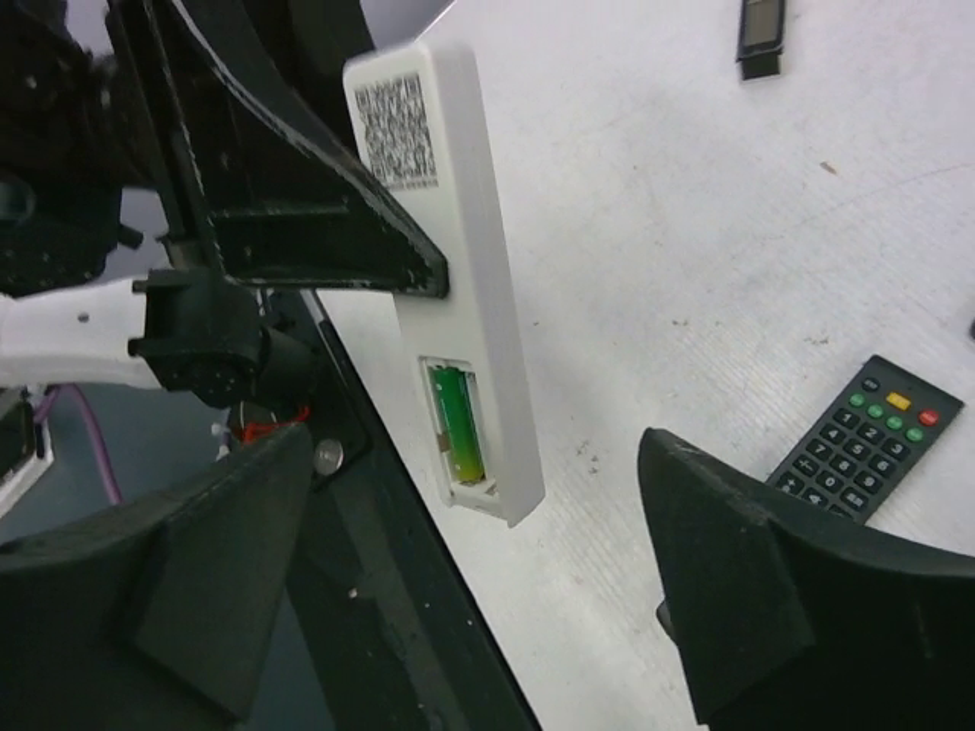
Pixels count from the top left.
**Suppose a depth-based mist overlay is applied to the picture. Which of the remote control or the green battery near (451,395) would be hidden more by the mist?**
The remote control

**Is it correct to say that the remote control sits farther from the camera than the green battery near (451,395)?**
Yes

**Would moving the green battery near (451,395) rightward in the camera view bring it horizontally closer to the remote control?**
Yes

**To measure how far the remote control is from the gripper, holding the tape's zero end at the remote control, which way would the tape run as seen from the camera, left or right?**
Left

